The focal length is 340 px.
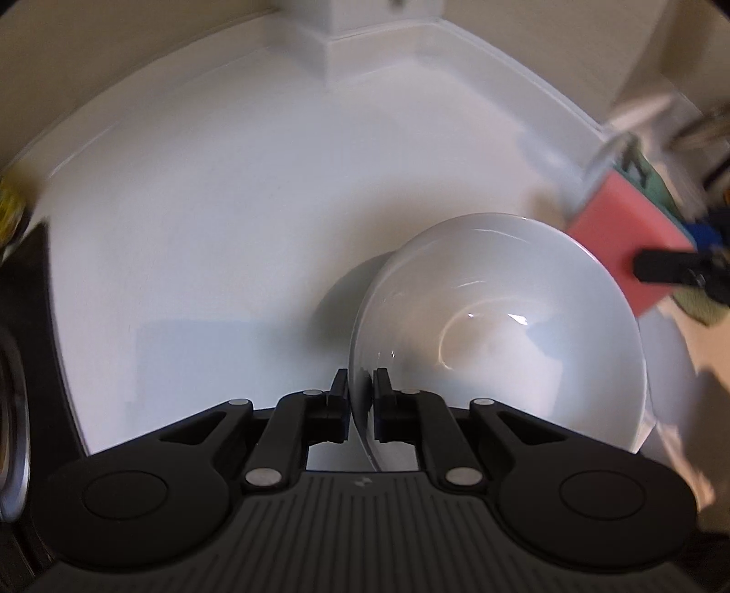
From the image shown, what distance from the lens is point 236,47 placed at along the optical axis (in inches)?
11.65

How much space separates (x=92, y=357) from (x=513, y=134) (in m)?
0.406

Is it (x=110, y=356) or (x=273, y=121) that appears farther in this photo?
(x=273, y=121)

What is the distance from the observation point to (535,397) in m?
0.170

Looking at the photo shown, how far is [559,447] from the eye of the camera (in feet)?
0.205

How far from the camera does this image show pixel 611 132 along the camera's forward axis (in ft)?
0.657

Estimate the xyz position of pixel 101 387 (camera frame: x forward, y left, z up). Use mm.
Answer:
(190, 197, -66)

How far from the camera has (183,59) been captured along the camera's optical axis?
269 millimetres

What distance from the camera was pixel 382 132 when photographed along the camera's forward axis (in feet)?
0.862

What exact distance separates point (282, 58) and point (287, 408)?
0.377 meters

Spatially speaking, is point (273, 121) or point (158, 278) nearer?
point (158, 278)

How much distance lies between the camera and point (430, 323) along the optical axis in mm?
171

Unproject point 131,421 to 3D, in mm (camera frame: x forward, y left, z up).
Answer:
(183, 163, -85)

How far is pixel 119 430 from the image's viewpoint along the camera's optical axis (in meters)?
0.180

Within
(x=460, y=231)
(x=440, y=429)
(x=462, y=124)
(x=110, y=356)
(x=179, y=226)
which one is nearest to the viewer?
(x=440, y=429)

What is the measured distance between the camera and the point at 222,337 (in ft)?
0.673

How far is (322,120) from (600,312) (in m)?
0.260

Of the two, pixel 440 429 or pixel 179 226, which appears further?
pixel 179 226

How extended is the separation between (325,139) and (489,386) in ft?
0.738

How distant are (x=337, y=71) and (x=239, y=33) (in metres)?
0.148

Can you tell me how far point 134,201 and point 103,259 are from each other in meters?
0.060

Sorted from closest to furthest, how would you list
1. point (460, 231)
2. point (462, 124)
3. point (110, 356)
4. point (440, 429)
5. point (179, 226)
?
point (440, 429) → point (460, 231) → point (110, 356) → point (179, 226) → point (462, 124)

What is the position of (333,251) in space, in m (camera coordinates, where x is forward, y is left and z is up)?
(0.226, 0.021, 0.032)
